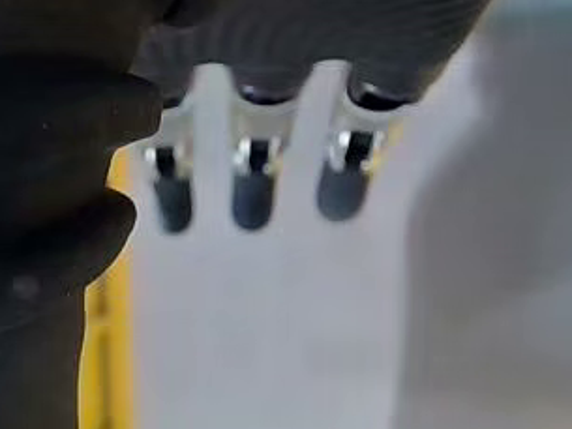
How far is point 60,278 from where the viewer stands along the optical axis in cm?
6.2

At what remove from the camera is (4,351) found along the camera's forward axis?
0.213ft

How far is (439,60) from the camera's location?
0.111 meters

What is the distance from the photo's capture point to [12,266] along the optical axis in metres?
0.058

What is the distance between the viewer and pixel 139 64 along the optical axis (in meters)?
0.106

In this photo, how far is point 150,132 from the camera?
7.1cm

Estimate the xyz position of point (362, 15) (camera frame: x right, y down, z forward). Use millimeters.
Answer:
(11, -30, 96)

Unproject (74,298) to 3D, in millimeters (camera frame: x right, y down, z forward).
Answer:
(-27, 11, 70)

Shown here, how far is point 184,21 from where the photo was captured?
74 millimetres

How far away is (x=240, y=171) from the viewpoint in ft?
0.598

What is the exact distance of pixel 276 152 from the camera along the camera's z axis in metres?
0.179

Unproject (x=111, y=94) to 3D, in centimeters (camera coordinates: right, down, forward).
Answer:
(-2.0, -1.3, 6.3)
